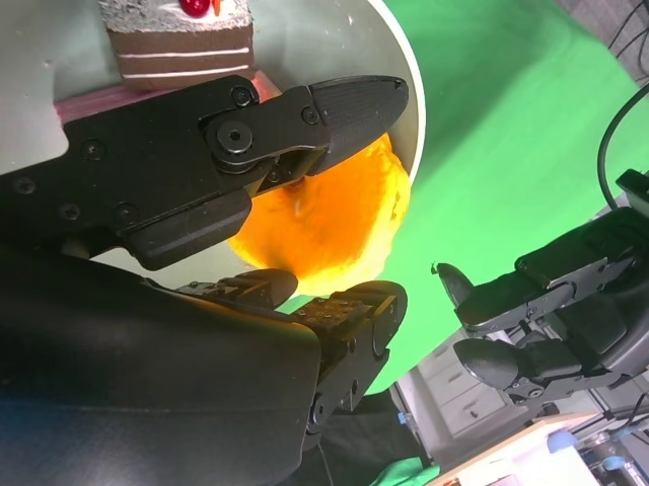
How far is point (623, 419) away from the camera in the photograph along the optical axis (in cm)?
218.2

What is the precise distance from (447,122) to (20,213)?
0.298 meters

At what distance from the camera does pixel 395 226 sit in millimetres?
185

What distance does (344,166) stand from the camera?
0.606ft

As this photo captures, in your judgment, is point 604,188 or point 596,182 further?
point 596,182

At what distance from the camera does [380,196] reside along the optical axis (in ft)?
0.583

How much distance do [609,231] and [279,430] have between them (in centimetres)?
20.5

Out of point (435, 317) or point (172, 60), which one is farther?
point (435, 317)

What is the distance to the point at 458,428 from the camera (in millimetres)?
2165

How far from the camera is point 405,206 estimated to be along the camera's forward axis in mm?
184

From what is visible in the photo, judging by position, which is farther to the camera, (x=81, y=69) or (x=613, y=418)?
(x=613, y=418)

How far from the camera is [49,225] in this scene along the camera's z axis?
0.206ft

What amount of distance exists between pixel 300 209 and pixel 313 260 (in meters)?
0.027

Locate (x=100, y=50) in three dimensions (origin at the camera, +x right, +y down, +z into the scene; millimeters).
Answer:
(-111, -93, 189)

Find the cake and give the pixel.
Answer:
(183, 46)

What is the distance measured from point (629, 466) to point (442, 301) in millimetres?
2623

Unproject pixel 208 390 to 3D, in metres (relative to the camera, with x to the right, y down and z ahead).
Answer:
(-0.018, 0.022, 0.058)

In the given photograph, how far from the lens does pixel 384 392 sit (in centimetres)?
126.8
